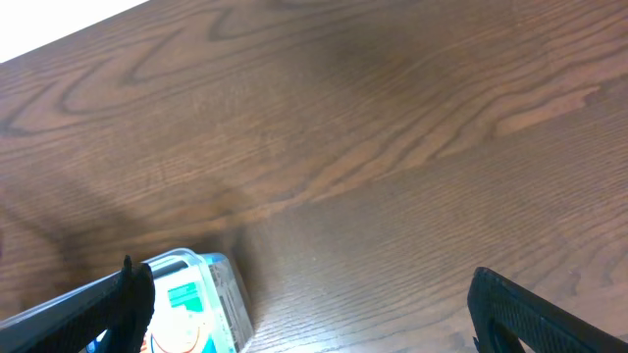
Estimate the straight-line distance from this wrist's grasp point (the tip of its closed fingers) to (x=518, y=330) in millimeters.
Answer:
53

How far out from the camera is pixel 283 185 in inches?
14.95

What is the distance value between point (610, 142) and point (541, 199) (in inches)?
3.74

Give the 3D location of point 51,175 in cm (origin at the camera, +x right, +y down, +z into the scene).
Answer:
(-35.1, 0.0, 42.6)

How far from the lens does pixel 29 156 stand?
1.426ft

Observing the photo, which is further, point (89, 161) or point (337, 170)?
point (89, 161)

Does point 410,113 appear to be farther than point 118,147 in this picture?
No

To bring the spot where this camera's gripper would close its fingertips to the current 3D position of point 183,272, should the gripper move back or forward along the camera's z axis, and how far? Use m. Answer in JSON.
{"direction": "forward", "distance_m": 0.219}

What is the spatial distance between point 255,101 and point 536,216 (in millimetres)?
344

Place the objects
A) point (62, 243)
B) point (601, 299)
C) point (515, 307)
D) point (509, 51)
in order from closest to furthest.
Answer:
point (515, 307), point (601, 299), point (509, 51), point (62, 243)

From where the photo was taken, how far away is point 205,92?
0.411m

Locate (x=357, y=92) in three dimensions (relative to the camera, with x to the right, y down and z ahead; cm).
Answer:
(5.6, -9.9, 38.3)

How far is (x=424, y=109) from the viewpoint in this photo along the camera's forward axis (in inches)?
14.53

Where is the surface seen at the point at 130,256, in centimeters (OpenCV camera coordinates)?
(-22.4, 10.1, 39.4)

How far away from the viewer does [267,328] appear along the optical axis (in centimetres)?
35.9

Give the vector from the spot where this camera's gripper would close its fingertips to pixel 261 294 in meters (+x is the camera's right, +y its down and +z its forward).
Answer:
(-0.057, 0.103, 0.271)

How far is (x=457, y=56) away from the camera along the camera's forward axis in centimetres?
37.3

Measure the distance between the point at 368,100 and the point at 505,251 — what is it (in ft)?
0.735

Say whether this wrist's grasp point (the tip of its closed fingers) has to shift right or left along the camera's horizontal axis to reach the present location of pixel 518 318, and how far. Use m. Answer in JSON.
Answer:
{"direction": "right", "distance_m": 0.049}

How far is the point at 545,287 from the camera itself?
32.6cm

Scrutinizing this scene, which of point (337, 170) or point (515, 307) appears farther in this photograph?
point (337, 170)

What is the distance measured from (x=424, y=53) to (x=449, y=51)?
29 mm

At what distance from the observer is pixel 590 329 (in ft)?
0.201

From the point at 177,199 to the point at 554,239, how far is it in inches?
16.91

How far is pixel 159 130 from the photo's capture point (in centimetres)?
41.3

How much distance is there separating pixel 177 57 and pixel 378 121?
280mm

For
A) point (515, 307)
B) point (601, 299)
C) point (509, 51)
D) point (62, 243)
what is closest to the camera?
point (515, 307)
